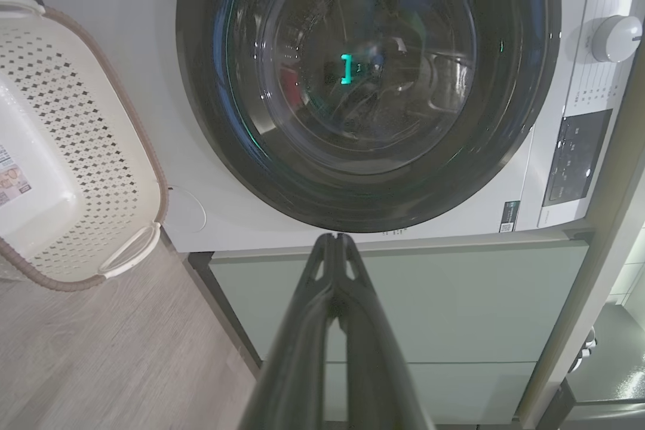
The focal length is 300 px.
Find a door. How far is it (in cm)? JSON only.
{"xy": [368, 197], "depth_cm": 47.4}
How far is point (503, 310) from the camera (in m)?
0.638
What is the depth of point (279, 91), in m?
0.450
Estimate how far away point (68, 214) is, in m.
0.436
